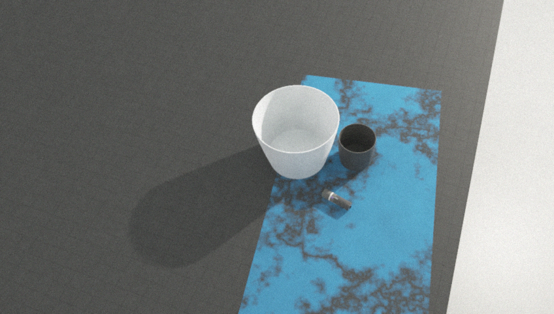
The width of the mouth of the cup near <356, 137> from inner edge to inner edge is 6 cm.
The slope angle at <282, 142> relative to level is 0 deg.
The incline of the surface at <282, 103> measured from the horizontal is 80 deg.
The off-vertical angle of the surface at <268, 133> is 12 deg.
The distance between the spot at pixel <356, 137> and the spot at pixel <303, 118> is 10 cm.
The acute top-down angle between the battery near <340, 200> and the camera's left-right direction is 35 deg.
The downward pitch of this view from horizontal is 55 deg.
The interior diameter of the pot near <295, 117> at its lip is 14 cm.
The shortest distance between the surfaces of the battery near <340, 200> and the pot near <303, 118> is 4 cm.
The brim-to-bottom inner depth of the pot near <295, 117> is 9 cm.
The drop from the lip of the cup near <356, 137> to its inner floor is 5 cm.
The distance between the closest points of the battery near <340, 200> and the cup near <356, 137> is 6 cm.
